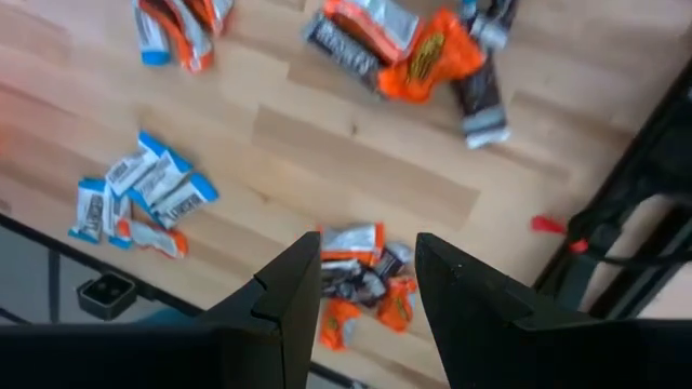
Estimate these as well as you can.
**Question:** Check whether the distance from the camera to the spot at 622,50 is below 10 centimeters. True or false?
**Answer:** False.

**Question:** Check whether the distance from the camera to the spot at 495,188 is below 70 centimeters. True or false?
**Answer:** True.

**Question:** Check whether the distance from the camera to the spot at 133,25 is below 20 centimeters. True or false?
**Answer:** False.

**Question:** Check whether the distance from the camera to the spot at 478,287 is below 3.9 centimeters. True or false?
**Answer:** False.

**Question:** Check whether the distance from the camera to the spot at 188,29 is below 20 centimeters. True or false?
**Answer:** False.

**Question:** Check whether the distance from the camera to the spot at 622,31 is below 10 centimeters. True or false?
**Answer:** False.

